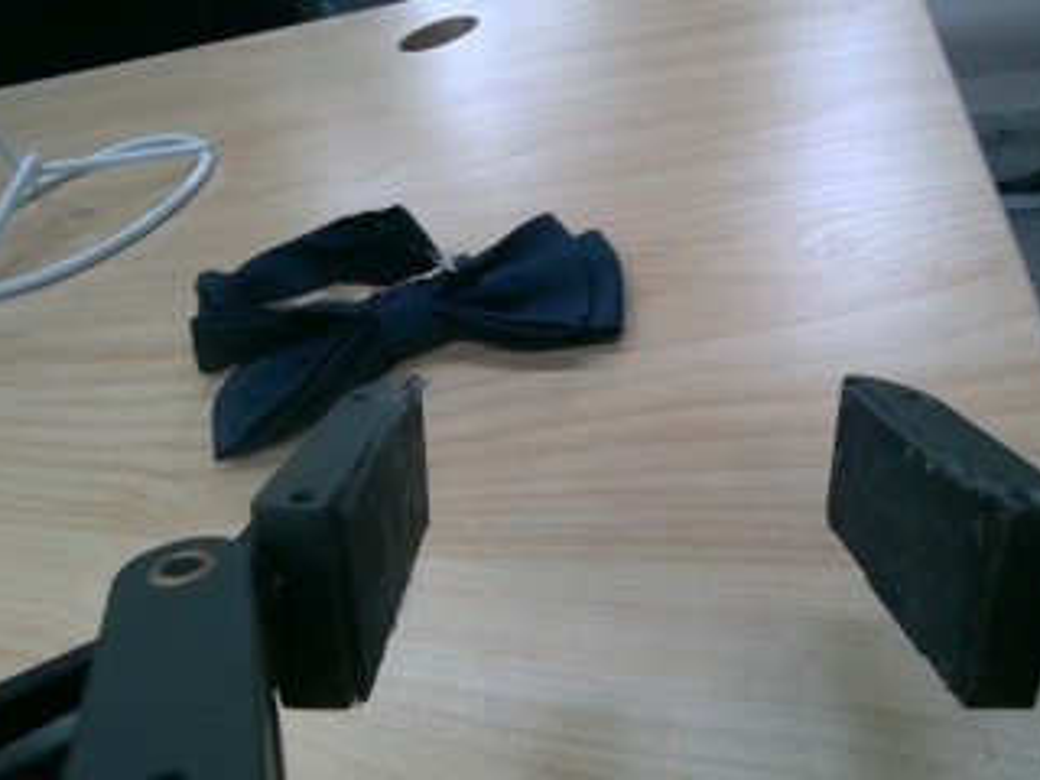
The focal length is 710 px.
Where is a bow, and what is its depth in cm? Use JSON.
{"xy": [531, 297], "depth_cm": 19.2}
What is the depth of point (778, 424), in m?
0.157
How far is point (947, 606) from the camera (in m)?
0.072
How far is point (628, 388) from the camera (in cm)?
17.5
